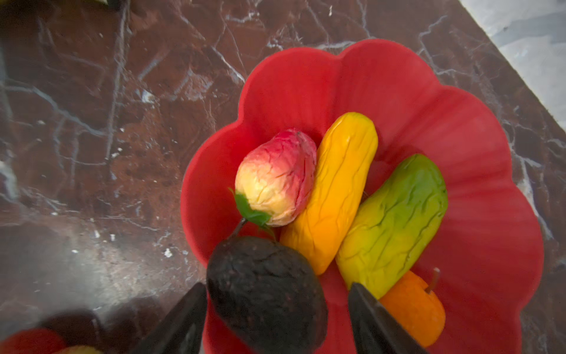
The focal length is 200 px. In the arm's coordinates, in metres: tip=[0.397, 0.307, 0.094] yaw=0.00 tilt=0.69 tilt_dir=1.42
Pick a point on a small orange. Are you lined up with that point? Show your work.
Small orange: pixel (414, 303)
Spot straight below the gripper: (273, 291)
Offset right in the image: about 0.101 m
Offset up in the image: about -0.019 m
Image right, in the arm's axes = (cos(yaw), sin(yaw)) = (cos(0.00), sin(0.00)) = (1.000, 0.000)
Image up, in the arm's axes = (-sin(yaw), cos(yaw)) = (0.000, 1.000)
Move = offset right * image right + offset up * image up = 0.101 * (1.000, 0.000) + (-0.019) * (0.000, 1.000) = (0.101, -0.019) m
New position = tip + move = (0.397, 0.307) + (0.101, -0.019) = (0.498, 0.288) m
Length of the move = sqrt(0.101^2 + (-0.019)^2) = 0.103 m
Lined up (within 0.02 m)? 0.103 >= 0.02, so no
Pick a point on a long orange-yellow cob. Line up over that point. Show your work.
Long orange-yellow cob: pixel (333, 190)
Spot straight below the gripper: (273, 291)
Offset right in the image: about 0.047 m
Offset up in the image: about 0.051 m
Image right, in the arm's axes = (cos(yaw), sin(yaw)) = (cos(0.00), sin(0.00)) = (1.000, 0.000)
Image up, in the arm's axes = (-sin(yaw), cos(yaw)) = (0.000, 1.000)
Move = offset right * image right + offset up * image up = 0.047 * (1.000, 0.000) + 0.051 * (0.000, 1.000) = (0.047, 0.051) m
New position = tip + move = (0.397, 0.307) + (0.047, 0.051) = (0.444, 0.358) m
Length of the move = sqrt(0.047^2 + 0.051^2) = 0.069 m
Lined up before moving (within 0.02 m)? 0.069 >= 0.02, so no
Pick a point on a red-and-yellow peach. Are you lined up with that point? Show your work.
Red-and-yellow peach: pixel (277, 177)
Spot straight below the gripper: (273, 291)
Offset right in the image: about 0.004 m
Offset up in the image: about 0.055 m
Image right, in the arm's axes = (cos(yaw), sin(yaw)) = (cos(0.00), sin(0.00)) = (1.000, 0.000)
Image up, in the arm's axes = (-sin(yaw), cos(yaw)) = (0.000, 1.000)
Move = offset right * image right + offset up * image up = 0.004 * (1.000, 0.000) + 0.055 * (0.000, 1.000) = (0.004, 0.055) m
New position = tip + move = (0.397, 0.307) + (0.004, 0.055) = (0.401, 0.362) m
Length of the move = sqrt(0.004^2 + 0.055^2) = 0.055 m
Lined up (within 0.02 m)? 0.055 >= 0.02, so no
